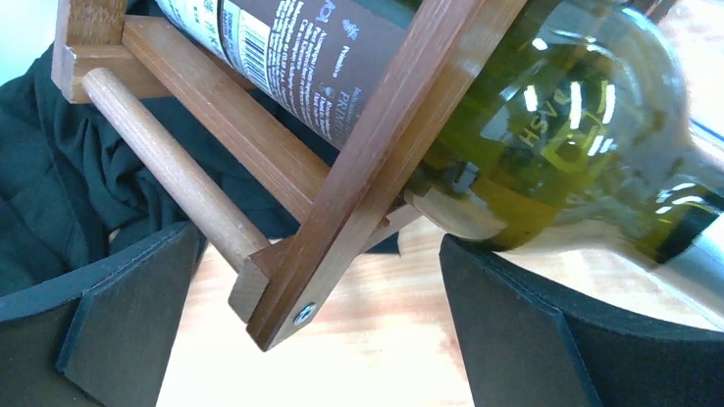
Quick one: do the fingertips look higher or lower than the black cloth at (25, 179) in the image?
In the image, the fingertips appear lower than the black cloth at (25, 179).
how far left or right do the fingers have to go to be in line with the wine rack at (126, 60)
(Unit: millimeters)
Looks like 71 millimeters left.
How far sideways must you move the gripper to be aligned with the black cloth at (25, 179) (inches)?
Something like 8 inches left.
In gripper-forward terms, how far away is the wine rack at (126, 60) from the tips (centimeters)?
5 centimeters forward.
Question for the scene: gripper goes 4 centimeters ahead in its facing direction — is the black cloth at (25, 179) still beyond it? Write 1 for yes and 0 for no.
1
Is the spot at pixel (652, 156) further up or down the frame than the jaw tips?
In the frame, the spot at pixel (652, 156) appears further up.
